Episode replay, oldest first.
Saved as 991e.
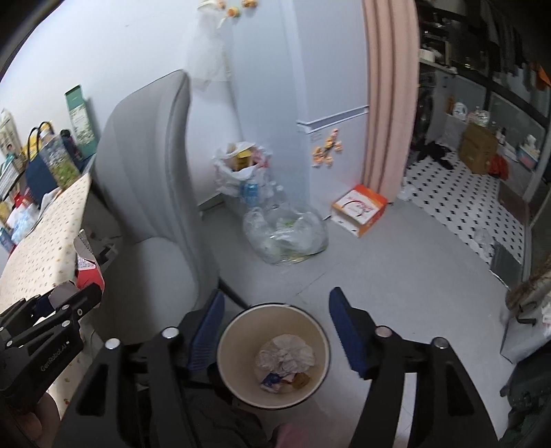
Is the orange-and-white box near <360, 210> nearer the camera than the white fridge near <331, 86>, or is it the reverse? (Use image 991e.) the white fridge
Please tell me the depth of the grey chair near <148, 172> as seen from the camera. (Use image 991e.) 18.5 inches
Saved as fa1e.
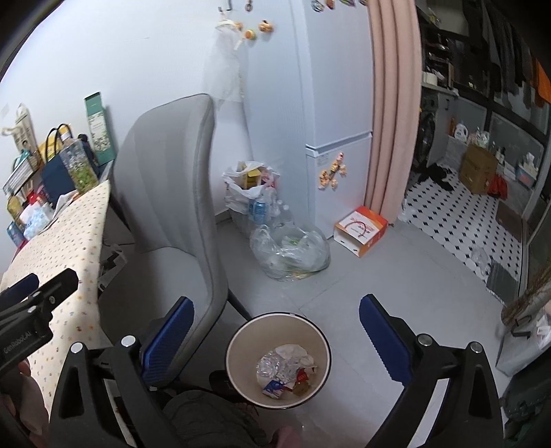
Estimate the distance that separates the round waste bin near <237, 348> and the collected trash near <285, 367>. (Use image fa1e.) 8.5 inches
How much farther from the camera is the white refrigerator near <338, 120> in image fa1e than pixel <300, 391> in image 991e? 11.5 inches
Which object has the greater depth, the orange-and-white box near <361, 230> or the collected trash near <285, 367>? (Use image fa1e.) the orange-and-white box
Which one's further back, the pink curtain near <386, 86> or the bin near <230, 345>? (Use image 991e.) the pink curtain
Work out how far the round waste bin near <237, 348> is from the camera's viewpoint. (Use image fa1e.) 18.8 inches
